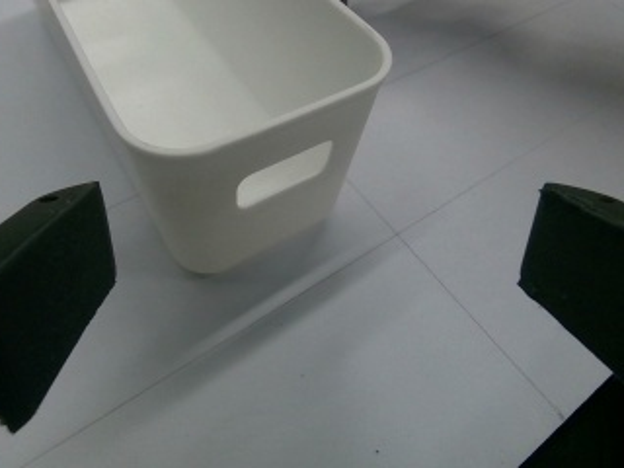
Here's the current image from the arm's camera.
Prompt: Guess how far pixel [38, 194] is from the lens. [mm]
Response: I'd estimate 209 mm.

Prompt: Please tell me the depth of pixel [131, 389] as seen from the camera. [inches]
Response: 6.6 in from the camera.

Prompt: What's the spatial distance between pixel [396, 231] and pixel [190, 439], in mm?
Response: About 137 mm.

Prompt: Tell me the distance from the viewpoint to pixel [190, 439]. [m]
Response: Estimated at 0.160 m.

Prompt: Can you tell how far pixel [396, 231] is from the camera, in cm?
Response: I'd say 22.2 cm.

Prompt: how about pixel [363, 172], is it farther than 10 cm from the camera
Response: yep

